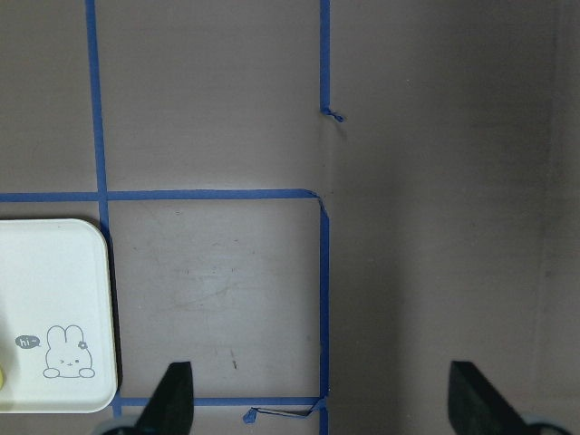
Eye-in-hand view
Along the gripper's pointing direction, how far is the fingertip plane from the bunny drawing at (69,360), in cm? Approx. 30.3 centimetres
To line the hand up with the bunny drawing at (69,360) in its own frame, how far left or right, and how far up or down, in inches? 10.6 inches to the left / 5.5 inches down
